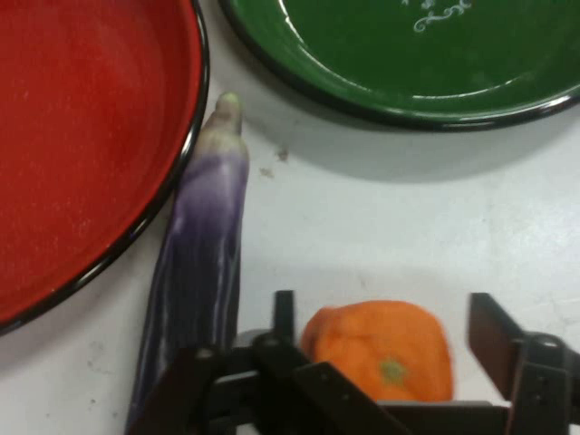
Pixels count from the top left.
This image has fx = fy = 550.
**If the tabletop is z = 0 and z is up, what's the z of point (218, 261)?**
Relative to the tabletop, the height of point (218, 261) is 28 millimeters.

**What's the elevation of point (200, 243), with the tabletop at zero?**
Measured up from the tabletop, point (200, 243) is at 30 millimeters.

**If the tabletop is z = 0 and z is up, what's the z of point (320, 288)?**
Relative to the tabletop, the height of point (320, 288) is 0 millimeters.

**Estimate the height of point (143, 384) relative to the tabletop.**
Relative to the tabletop, the height of point (143, 384) is 35 millimeters.

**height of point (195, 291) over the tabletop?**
Measured up from the tabletop, point (195, 291) is at 30 millimeters.

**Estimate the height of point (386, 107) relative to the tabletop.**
Measured up from the tabletop, point (386, 107) is at 33 millimeters.

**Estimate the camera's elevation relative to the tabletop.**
The lens's height over the tabletop is 232 millimeters.

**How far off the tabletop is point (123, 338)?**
Measured up from the tabletop, point (123, 338) is at 0 millimeters.

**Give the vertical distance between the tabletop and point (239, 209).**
Relative to the tabletop, the height of point (239, 209) is 24 millimeters.

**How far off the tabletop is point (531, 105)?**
Relative to the tabletop, the height of point (531, 105) is 34 millimeters.

